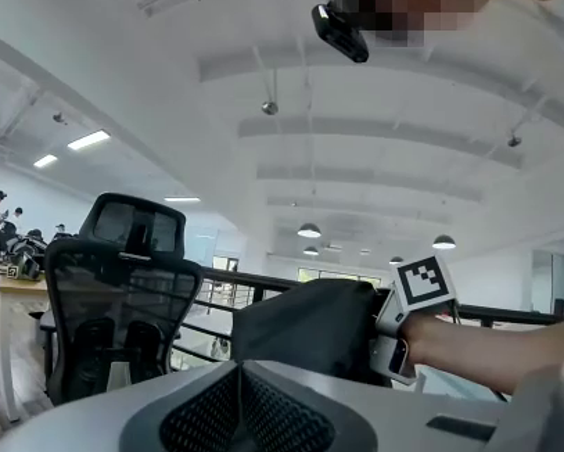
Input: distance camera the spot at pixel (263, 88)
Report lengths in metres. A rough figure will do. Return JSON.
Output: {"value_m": 2.8}
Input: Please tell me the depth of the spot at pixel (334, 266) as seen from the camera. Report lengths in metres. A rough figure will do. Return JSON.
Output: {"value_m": 6.7}
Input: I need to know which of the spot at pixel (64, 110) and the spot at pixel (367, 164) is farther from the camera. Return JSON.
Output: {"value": "spot at pixel (367, 164)"}
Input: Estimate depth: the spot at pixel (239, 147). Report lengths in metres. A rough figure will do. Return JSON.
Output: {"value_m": 4.1}
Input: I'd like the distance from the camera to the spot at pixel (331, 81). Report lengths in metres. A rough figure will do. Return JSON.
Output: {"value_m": 2.7}
